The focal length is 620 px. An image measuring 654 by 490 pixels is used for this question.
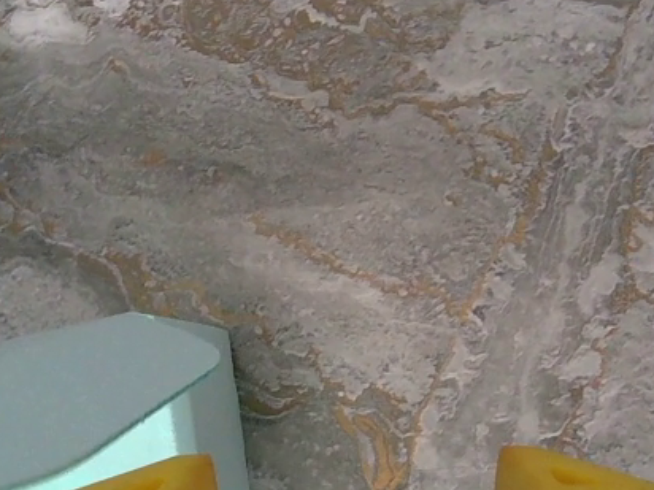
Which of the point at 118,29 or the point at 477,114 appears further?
the point at 118,29

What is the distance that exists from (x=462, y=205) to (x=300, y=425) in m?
0.082

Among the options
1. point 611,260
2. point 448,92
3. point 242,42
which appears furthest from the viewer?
point 242,42

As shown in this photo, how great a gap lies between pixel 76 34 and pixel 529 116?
6.63 inches

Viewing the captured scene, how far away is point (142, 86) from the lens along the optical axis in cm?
22.2

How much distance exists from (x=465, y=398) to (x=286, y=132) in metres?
0.099

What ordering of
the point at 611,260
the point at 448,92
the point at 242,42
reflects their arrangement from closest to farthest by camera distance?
the point at 611,260, the point at 448,92, the point at 242,42

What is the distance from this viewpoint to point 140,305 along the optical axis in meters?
0.211

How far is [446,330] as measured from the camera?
0.578 ft

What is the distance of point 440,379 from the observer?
0.574 feet

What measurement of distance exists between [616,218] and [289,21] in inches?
4.71

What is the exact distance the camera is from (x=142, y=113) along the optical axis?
0.221 m

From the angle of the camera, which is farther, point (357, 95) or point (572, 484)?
point (357, 95)

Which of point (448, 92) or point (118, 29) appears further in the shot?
point (118, 29)

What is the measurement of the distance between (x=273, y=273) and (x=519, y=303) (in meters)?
0.075

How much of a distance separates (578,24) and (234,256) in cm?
12.5

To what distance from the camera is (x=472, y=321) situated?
17.4cm

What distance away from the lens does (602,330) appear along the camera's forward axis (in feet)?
0.532

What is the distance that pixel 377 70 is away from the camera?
0.193 metres

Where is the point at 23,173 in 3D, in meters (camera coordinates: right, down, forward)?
(-0.114, -0.027, 0.235)

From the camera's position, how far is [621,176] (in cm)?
16.5

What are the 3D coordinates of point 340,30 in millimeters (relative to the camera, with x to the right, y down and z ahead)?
(4, -69, 199)

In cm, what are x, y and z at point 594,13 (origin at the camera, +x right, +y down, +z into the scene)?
(7.6, -6.6, 17.3)
